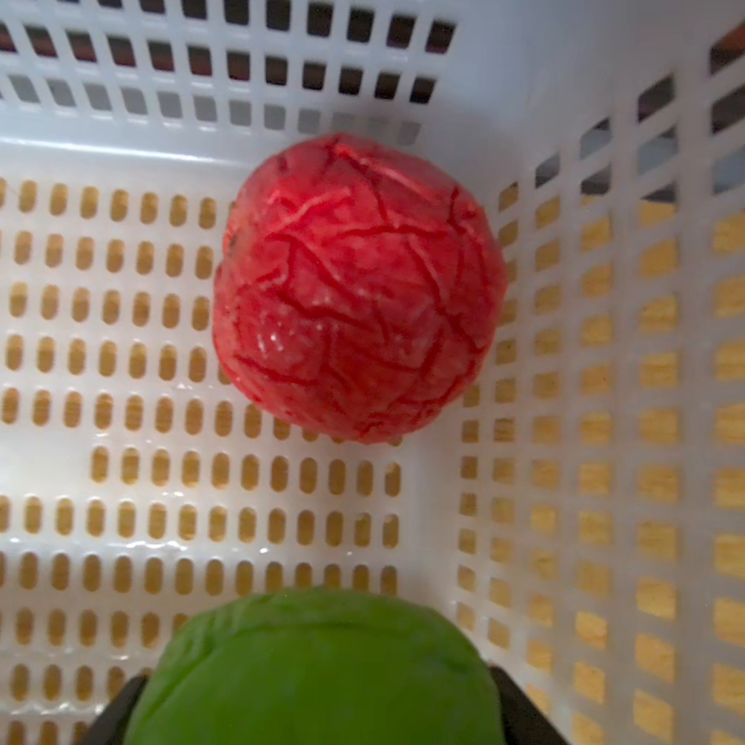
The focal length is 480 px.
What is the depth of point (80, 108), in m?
0.145
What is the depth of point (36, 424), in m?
0.151
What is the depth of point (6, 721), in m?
0.146
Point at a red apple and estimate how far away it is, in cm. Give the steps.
Location: (357, 289)
Edge pixels: (224, 247), (493, 337)
Apparent size = √((493 - 224)² + (337 - 247)²) = 284 px
Real size ≈ 5.9 cm
Distance from the camera = focal length × real size / apparent size = 480 × 5.9 / 284 = 10.0 cm
